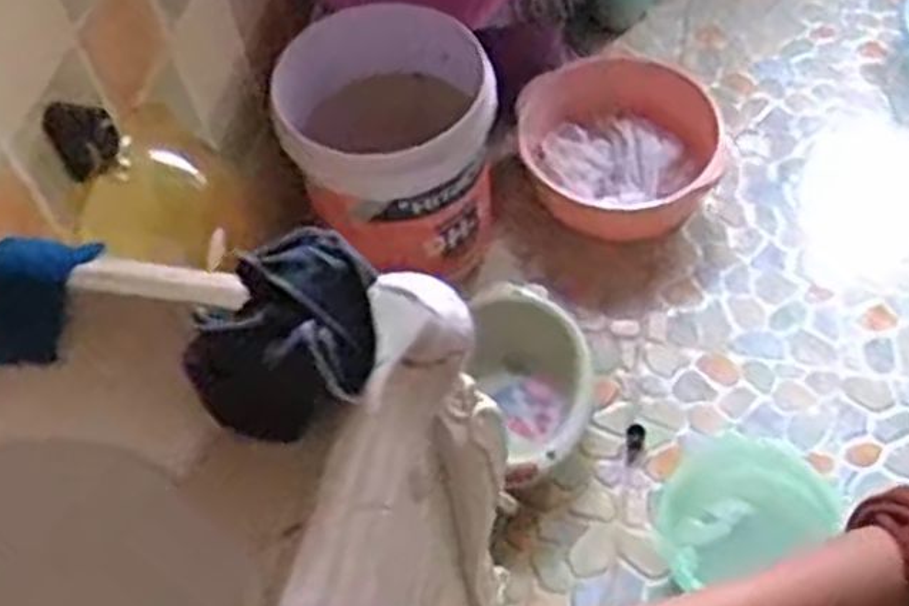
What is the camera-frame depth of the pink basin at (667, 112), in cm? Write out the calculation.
Edges: (516, 146), (728, 146)
True size parallel to the image plane ≈ 34.3 cm
Apparent size = 728 - 516 = 212 px
Focal length ≈ 1080 px
Depth = focal length * true size / apparent size = 1080 * 34.3 / 212 = 174.7 cm
